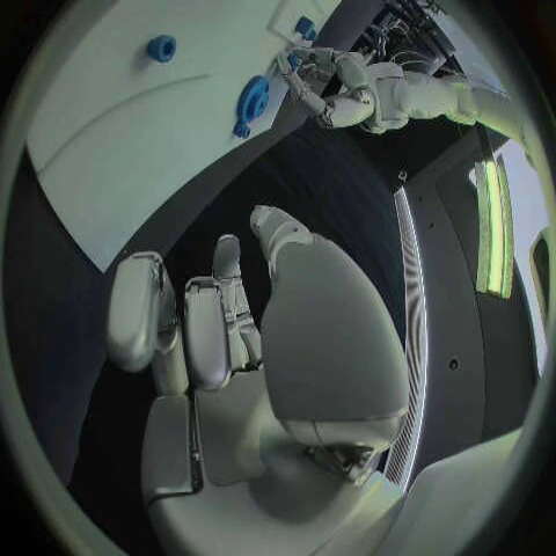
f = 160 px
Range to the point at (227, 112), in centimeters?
Roughly 15.0 cm.
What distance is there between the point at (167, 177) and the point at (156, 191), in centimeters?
They're about 1.6 cm apart.
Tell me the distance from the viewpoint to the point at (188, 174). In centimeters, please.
Its depth is about 16.5 cm.
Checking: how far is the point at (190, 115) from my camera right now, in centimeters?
Its depth is about 10.6 cm.
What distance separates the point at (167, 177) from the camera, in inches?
The point at (167, 177) sits about 5.2 in away.
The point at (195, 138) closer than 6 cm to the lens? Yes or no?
no
